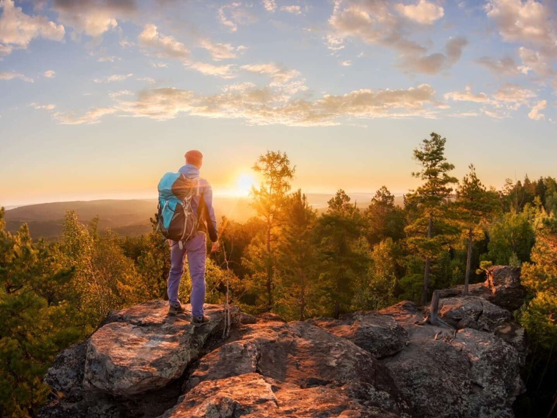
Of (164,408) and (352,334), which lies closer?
(164,408)

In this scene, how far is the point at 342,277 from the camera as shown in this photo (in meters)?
23.7

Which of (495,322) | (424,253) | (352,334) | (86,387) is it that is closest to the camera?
(86,387)

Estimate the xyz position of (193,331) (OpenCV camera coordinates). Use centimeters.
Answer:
(-154, 221, 609)

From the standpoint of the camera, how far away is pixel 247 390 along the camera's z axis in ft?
14.5

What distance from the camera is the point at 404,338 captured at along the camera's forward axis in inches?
343

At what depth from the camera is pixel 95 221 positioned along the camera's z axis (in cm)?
4362

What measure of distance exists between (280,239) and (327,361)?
17.5m

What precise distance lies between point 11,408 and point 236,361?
1474 cm

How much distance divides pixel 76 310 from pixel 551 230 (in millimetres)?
29332

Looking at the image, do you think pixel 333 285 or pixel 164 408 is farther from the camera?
pixel 333 285

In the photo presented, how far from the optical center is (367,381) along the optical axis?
511cm

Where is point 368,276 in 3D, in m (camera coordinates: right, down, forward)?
(8.98, 6.74, 33.56)

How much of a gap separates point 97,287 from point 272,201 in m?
13.5

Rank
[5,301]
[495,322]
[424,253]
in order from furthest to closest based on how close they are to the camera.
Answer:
[424,253]
[495,322]
[5,301]

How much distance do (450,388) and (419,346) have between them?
4.93 ft

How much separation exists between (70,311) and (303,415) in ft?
50.7

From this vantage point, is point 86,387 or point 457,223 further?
point 457,223

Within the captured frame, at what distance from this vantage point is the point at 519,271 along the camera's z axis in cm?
2870

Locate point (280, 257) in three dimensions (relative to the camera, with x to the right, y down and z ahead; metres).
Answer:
(0.14, 3.31, 22.75)

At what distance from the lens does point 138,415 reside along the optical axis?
17.1ft

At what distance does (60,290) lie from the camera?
1702 centimetres

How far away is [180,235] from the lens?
571cm
